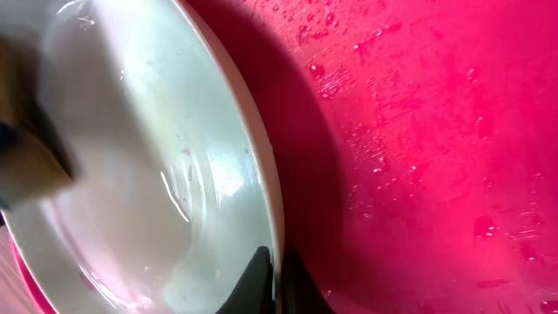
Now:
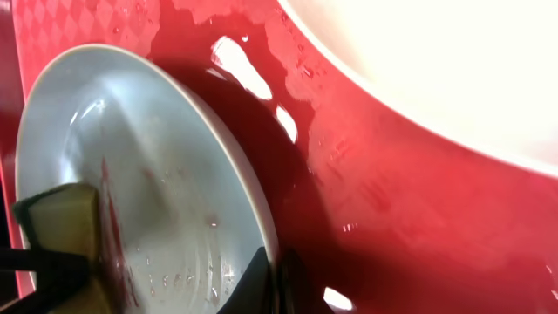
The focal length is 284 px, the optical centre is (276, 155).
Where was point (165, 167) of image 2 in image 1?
[246, 234]
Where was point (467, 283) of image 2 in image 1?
out of view
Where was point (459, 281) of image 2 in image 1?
out of view
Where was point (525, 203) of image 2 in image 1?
out of view
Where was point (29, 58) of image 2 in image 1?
out of view
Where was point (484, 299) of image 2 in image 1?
out of view
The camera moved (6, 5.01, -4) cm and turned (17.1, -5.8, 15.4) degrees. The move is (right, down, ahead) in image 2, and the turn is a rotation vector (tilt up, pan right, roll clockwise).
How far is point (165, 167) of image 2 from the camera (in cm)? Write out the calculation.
Match in image 1: (246, 234)
Lens distortion: small
Corrected for the turn = (246, 234) rotated by (-17.1, 5.8, -15.4) degrees = (310, 338)
Disparity in y = 338 − 167 = 171 px
Pixels from centre = 338 − 155 = 183 px
Depth = (focal length × move down − pixels from centre × move ahead) ÷ disparity = (284 × 5.01 − 183 × (-4)) ÷ 171 = (1422.84 − (-732)) ÷ 171 = 2154.84 ÷ 171 = 12.6 cm
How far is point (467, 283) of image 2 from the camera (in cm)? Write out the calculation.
Match in image 1: out of view, so can't triangulate
Depth ≈ 7.7 cm
